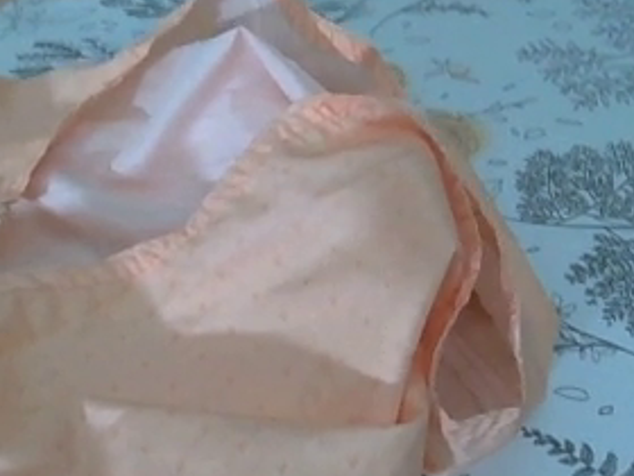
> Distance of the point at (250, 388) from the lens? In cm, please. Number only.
18.3
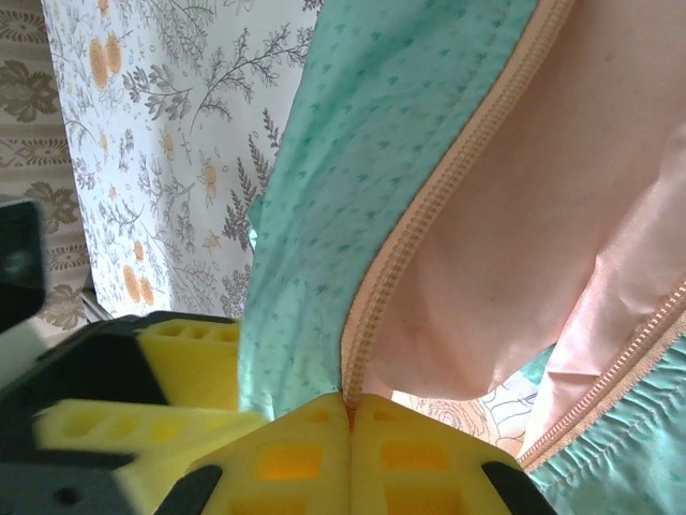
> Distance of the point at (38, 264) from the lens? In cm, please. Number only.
14.8
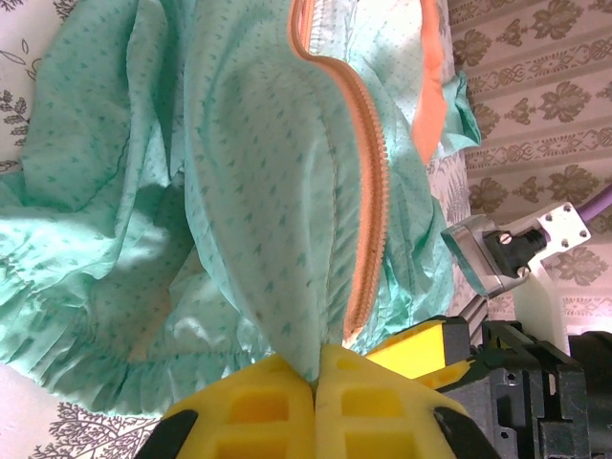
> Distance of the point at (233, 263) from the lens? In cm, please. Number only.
8.9
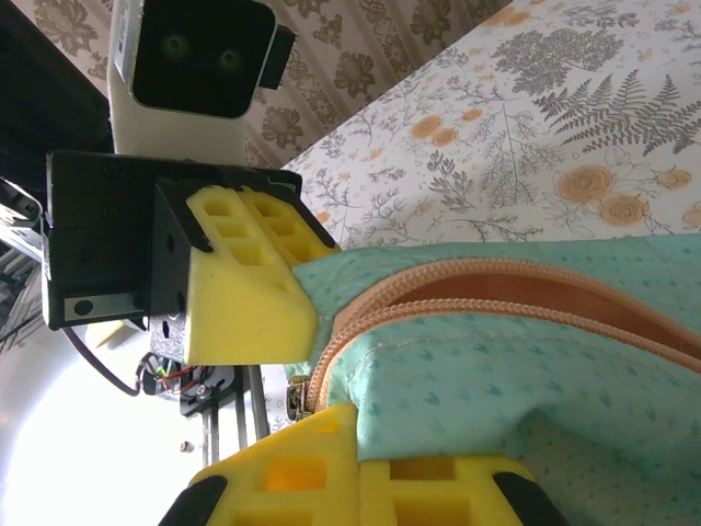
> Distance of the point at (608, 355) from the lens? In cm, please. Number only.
7.8
